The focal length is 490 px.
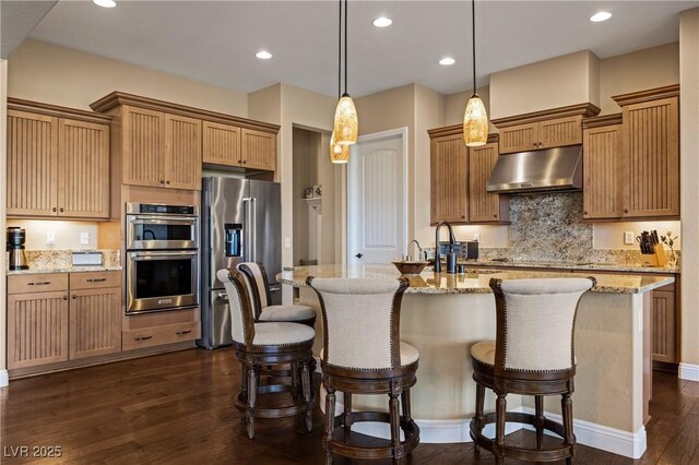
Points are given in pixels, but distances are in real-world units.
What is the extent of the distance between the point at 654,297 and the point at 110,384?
14.9 feet

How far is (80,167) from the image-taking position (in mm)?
4555

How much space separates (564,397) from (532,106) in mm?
3797

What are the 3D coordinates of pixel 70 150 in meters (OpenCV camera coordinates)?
(-2.58, -0.76, 4.49)

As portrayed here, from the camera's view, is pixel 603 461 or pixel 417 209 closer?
pixel 603 461

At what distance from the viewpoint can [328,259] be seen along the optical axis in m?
6.80

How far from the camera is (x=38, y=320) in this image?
13.4 feet

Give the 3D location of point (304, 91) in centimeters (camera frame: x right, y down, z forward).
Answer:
(-57, -177, 607)

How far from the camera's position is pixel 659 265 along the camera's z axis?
4.33 m

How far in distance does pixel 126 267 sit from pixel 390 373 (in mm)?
3280

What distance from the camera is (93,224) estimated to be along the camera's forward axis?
193 inches

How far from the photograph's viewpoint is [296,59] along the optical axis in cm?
507

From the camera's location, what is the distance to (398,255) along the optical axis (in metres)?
6.02

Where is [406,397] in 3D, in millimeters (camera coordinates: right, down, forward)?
(300, 867, 2543)

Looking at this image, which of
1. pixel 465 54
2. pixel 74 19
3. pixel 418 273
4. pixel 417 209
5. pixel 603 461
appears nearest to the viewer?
pixel 603 461

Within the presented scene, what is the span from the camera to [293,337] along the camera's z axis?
2.77m

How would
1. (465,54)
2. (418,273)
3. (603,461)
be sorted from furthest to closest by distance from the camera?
(465,54) → (418,273) → (603,461)

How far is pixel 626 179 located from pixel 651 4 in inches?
57.8

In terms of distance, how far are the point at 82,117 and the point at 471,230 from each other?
4395 mm

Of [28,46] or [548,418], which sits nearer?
[548,418]

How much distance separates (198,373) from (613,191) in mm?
4140

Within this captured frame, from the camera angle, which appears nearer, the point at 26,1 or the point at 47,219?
the point at 26,1

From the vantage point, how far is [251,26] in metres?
4.30
